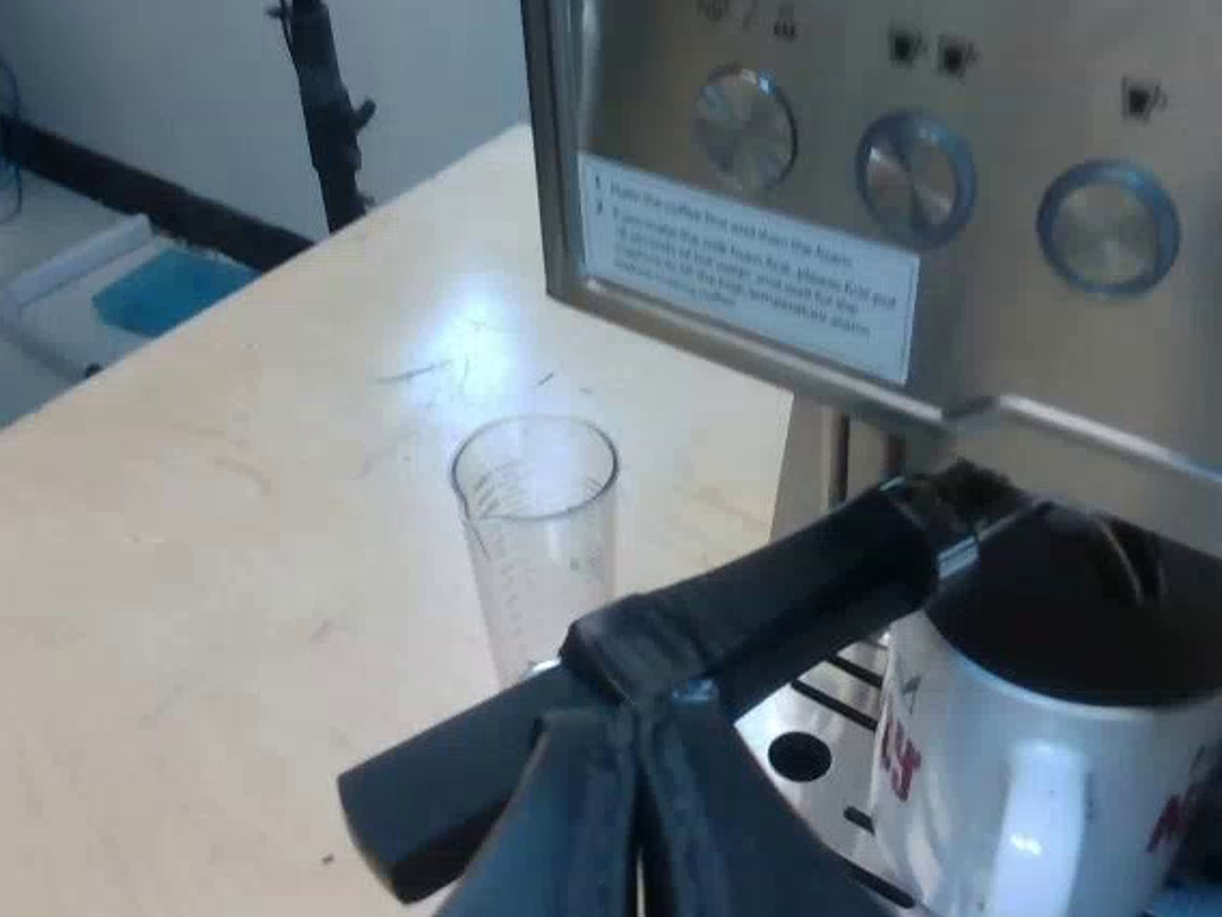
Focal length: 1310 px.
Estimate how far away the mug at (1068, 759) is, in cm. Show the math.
Physical size: about 7.7 cm
Opposite edges: (887, 678), (1191, 815)
Apparent size = sqrt((1191 - 887)^2 + (815 - 678)^2) = 333 px
Depth = focal length * physical size / apparent size = 1310 * 7.7 / 333 = 30.3 cm
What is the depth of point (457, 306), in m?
0.682
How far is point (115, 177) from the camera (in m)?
2.204
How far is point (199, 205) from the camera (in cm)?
210.2
